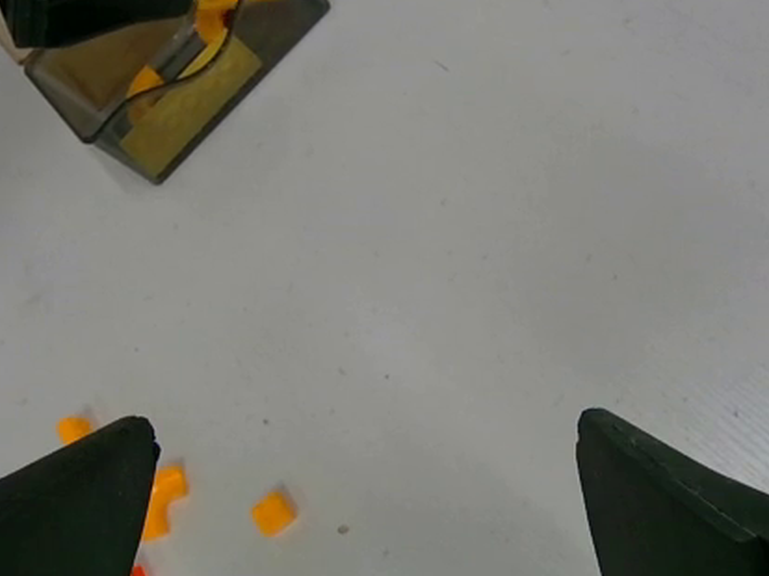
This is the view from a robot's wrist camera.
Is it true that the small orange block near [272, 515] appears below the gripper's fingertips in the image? Yes.
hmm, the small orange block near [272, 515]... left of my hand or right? Left, I think.
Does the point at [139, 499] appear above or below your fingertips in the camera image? In the camera image, the point at [139, 499] is below the fingertips.
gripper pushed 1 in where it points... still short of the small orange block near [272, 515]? yes
